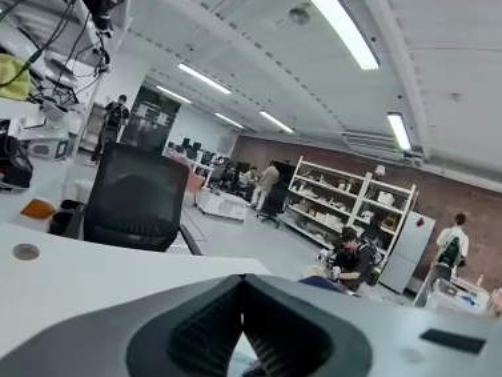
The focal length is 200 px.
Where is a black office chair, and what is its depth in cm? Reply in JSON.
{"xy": [133, 197], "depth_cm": 95.7}
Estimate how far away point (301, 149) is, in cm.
554.4
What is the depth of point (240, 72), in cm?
381.0
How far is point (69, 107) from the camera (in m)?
1.059
